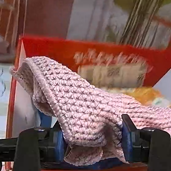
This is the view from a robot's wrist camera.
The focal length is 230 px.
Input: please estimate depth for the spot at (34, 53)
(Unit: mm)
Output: About 377 mm from the camera.
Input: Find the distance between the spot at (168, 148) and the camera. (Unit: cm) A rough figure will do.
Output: 8 cm.
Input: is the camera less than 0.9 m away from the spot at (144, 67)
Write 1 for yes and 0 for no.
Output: 1
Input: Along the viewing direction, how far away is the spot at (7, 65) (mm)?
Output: About 509 mm.
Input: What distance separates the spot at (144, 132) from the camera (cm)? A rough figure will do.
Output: Maybe 10 cm.
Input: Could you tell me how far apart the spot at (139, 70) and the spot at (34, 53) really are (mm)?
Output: It comes to 201 mm.
